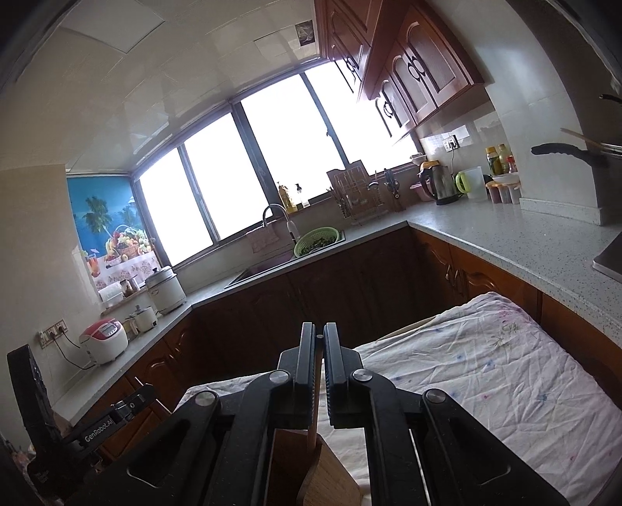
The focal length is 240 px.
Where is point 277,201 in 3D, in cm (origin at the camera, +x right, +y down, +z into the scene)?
(-31.9, -54.9, 193.3)

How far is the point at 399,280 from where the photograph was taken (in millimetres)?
1255

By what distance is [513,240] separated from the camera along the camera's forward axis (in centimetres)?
45.0

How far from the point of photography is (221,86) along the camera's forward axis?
144.1 cm

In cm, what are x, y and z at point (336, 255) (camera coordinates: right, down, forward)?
(10.9, -6.4, 125.6)

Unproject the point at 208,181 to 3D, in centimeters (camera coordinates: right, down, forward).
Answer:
(-98.8, -79.1, 195.7)

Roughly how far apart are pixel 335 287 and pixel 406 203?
784mm

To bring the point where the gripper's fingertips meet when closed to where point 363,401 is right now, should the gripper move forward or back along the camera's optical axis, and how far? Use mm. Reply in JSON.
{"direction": "back", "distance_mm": 61}

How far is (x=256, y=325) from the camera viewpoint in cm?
141.3

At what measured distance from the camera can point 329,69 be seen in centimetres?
158.4

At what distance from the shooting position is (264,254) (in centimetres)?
185.4

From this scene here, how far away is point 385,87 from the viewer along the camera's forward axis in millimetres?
1139

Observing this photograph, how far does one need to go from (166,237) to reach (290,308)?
1.672 metres

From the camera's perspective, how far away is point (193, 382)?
46.11 inches

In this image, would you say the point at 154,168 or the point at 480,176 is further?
the point at 154,168

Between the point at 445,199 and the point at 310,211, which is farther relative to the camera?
the point at 310,211

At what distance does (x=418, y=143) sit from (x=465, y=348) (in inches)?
74.30

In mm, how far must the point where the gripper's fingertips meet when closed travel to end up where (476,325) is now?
363

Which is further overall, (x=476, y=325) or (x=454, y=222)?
(x=454, y=222)

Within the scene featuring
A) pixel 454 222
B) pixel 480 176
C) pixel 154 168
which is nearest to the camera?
pixel 454 222

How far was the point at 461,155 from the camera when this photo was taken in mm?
1178

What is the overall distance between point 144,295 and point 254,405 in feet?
6.784

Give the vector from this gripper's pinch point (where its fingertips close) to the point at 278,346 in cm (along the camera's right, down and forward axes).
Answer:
(-23.6, 46.3, 131.9)

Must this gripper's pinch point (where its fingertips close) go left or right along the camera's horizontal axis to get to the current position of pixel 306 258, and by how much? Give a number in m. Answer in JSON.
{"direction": "left", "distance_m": 0.054}

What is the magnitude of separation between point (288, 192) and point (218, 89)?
1124 millimetres

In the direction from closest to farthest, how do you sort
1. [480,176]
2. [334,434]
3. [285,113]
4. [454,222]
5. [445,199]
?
1. [334,434]
2. [454,222]
3. [480,176]
4. [445,199]
5. [285,113]

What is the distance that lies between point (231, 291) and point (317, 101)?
166.1 centimetres
